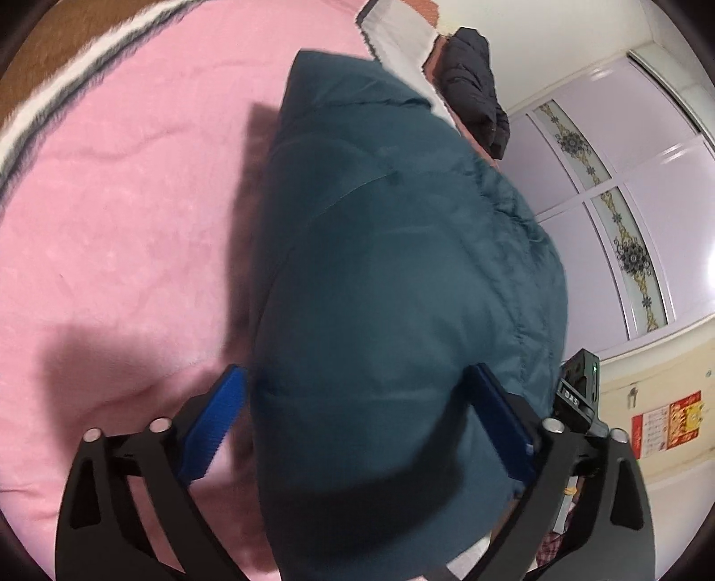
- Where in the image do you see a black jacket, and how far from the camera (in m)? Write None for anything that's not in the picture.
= (474, 85), 0.707 m
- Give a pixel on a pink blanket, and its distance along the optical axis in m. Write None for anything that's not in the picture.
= (125, 215), 0.099 m
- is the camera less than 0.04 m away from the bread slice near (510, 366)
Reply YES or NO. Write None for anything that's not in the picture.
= None
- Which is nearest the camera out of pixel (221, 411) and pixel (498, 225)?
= pixel (221, 411)
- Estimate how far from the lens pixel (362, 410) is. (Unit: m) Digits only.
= 0.084
